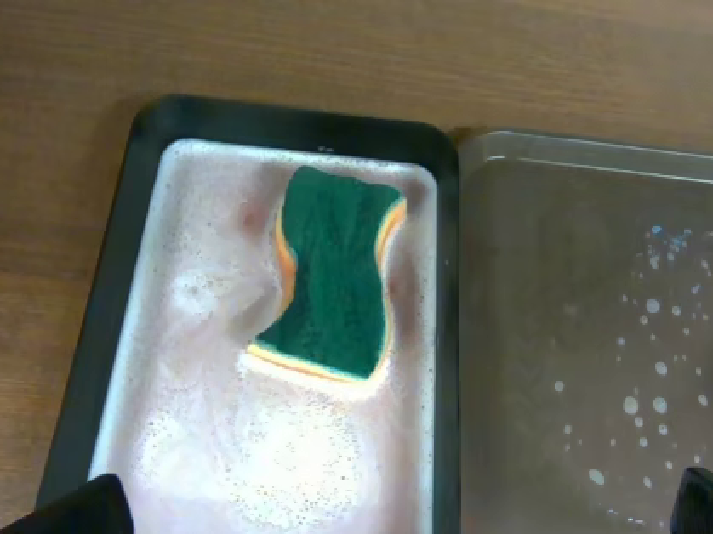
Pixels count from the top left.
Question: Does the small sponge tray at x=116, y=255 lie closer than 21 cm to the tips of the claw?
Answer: No

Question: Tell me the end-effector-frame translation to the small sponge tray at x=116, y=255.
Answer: 16.3 cm to the left / 3.7 cm down / 21.8 cm forward

